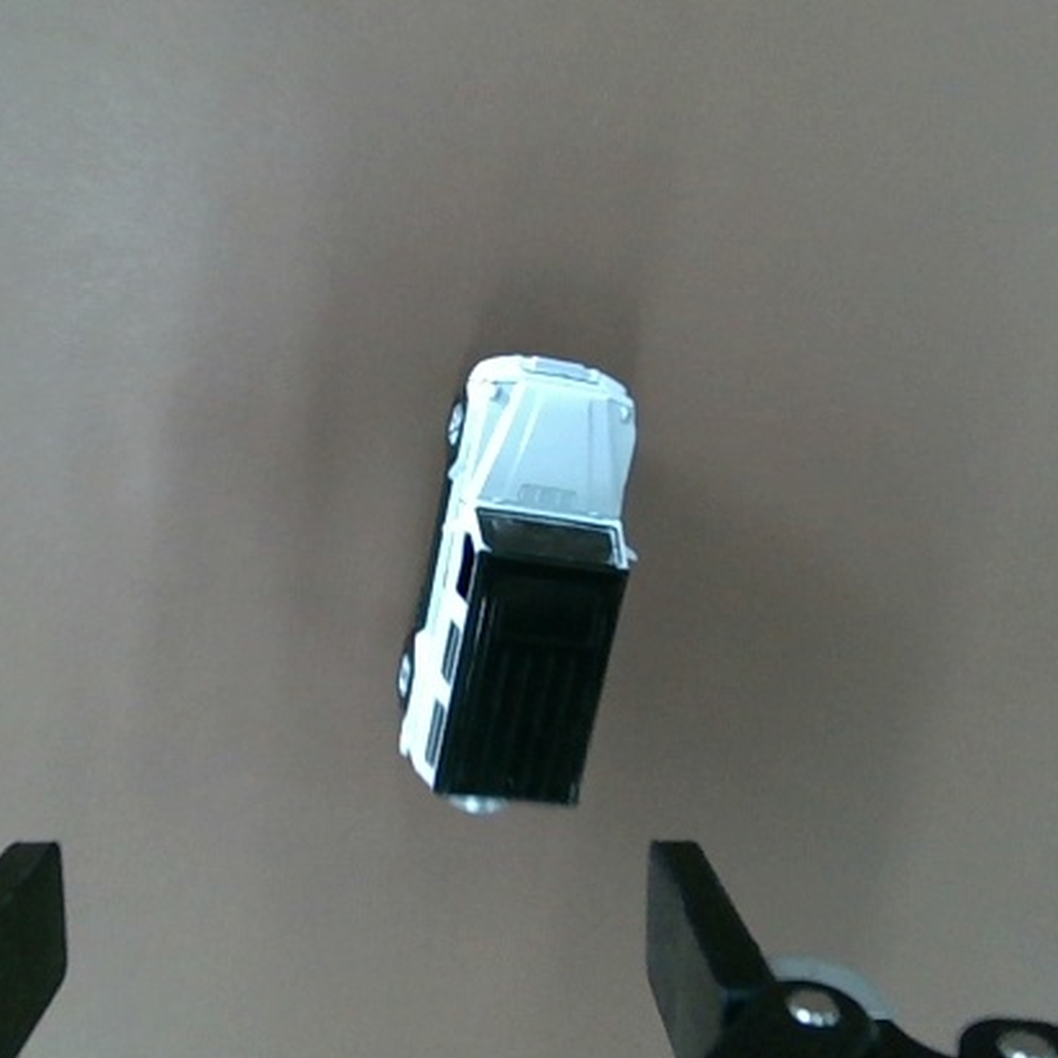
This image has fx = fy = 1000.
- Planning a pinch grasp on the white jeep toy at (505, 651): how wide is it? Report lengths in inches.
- approximately 2.1 inches
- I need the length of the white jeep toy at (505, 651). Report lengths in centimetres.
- approximately 13.0 centimetres
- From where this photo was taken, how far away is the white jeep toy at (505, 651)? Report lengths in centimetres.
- approximately 26.6 centimetres
